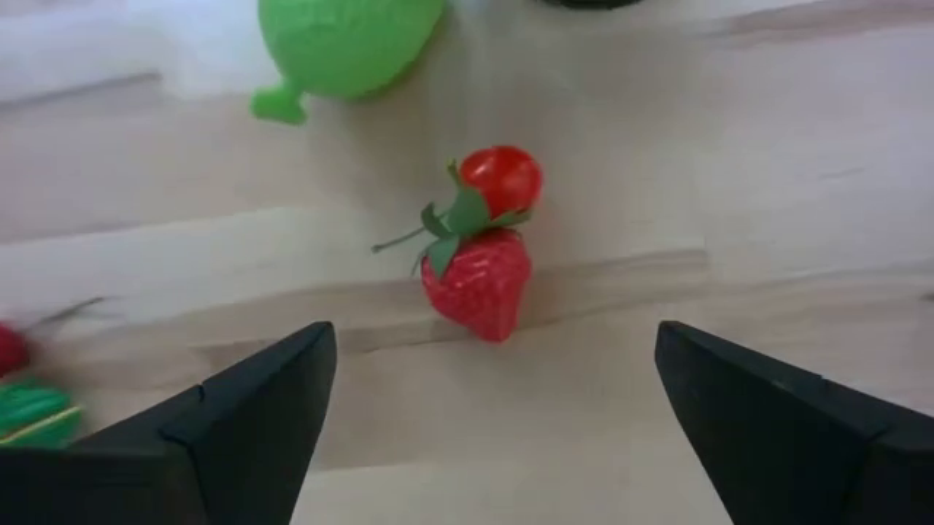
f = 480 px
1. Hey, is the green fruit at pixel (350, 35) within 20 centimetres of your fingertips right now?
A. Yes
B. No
A
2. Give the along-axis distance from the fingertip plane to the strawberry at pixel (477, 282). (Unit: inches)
0.9 inches
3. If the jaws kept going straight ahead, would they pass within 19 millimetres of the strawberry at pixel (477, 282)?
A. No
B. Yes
B
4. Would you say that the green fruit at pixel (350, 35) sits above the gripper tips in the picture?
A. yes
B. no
A
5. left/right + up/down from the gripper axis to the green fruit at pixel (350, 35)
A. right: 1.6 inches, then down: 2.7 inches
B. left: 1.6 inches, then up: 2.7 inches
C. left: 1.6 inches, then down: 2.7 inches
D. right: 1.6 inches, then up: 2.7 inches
B
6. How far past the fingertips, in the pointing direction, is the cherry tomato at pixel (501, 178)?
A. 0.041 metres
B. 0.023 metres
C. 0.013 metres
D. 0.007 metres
A
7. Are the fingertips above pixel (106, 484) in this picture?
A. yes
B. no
A
